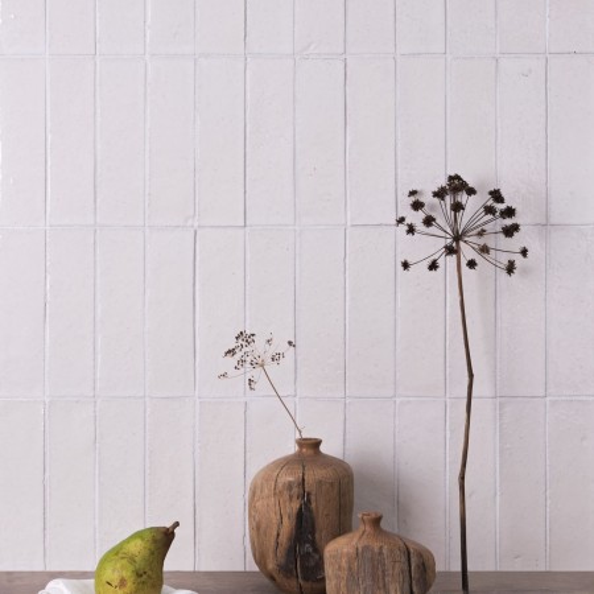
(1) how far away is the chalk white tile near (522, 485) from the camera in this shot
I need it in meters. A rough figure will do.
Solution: Roughly 1.50 meters.
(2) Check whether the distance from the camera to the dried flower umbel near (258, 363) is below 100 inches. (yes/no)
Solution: Yes.
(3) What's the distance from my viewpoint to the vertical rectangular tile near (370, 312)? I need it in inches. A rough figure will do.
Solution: About 59 inches from the camera.
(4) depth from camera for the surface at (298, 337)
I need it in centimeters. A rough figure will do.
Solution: It's roughly 151 centimeters from the lens.
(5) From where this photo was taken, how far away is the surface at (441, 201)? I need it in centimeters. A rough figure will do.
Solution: The depth is 150 centimeters.
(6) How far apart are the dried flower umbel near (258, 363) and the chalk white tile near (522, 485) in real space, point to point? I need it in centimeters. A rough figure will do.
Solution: roughly 33 centimeters
